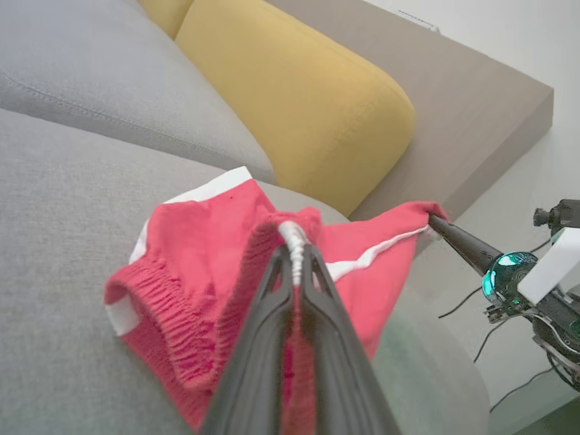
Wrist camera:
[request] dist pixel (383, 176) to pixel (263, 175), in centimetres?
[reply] 40.7 centimetres.
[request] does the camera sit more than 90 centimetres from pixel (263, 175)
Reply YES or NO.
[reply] NO.
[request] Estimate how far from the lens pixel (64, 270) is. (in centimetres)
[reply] 16.5 centimetres.
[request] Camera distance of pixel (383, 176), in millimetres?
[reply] 913 millimetres.
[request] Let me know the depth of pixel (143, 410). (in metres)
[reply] 0.136 metres.
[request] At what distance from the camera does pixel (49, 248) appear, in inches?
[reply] 6.7 inches.
